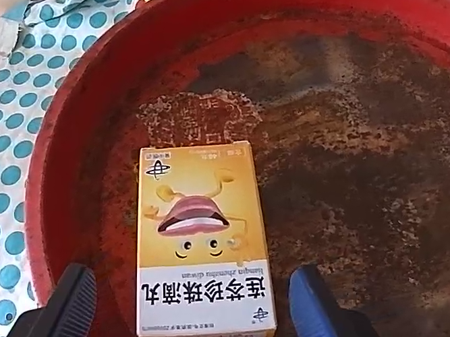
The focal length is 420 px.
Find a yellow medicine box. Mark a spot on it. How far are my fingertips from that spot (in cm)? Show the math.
Where the fingertips would meet: at (190, 269), depth ≈ 13.1 cm
Yellow medicine box: at (201, 244), depth ≈ 15.6 cm
Ahead = object depth − fingertip depth = 15.6 − 13.1 = 2.5 cm
Right of the fingertips ≈ 0.4 cm
Down from the fingertips ≈ -0.3 cm
Total distance = √(ahead² + right² + down²) = √(2.5² + 0.4² + (-0.3)²) = 2.5 cm
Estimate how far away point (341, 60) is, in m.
0.253
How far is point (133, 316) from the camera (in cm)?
17.0
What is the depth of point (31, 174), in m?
0.173
